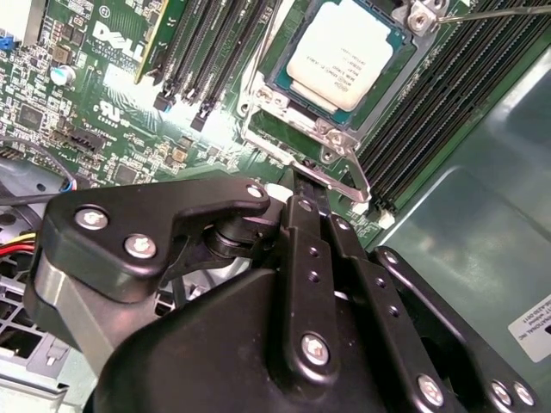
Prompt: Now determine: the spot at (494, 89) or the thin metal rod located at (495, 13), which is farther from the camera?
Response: My answer is the spot at (494, 89).

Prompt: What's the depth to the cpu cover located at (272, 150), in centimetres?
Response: Estimated at 20 cm.

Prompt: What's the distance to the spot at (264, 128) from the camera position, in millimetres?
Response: Its depth is about 196 mm.

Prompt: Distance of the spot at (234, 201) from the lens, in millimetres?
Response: Depth: 105 mm.

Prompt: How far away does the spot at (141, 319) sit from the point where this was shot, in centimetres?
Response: Roughly 7 cm.

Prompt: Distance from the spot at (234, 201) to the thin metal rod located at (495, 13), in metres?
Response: I'd say 0.13 m.

